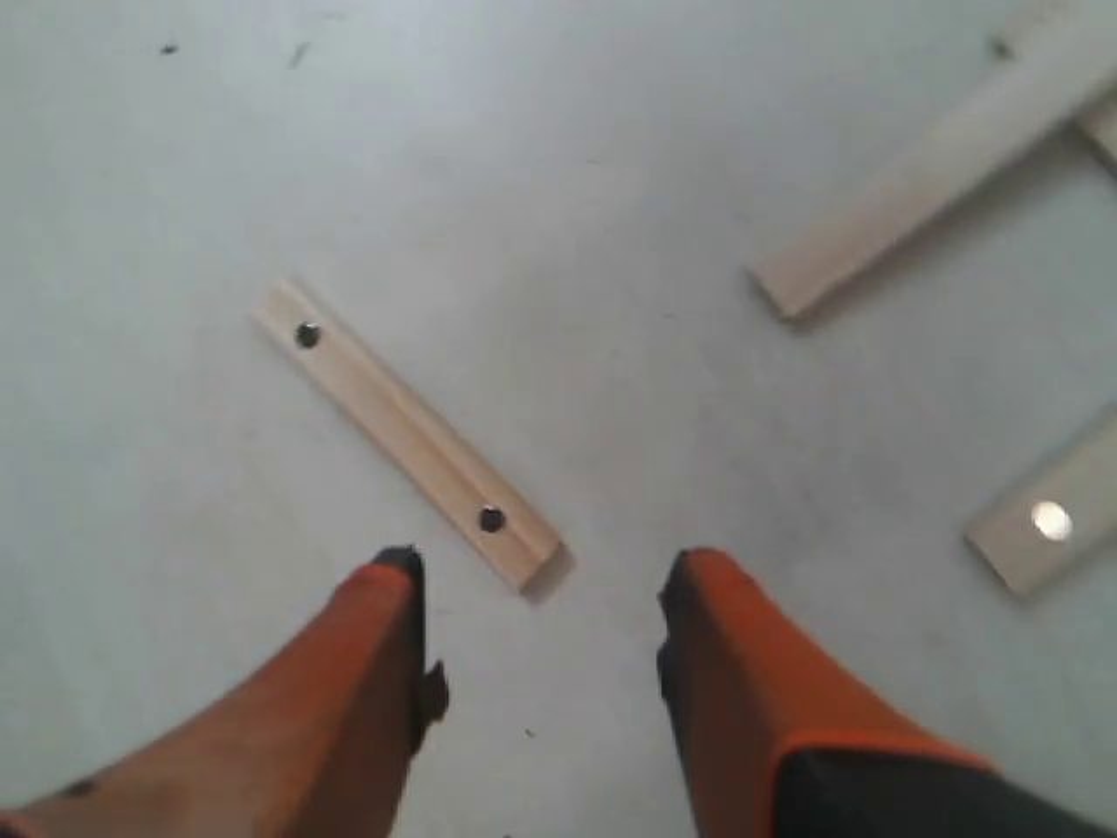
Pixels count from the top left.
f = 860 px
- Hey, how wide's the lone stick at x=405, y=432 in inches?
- About 0.7 inches.
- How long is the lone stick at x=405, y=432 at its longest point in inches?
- About 4.6 inches.
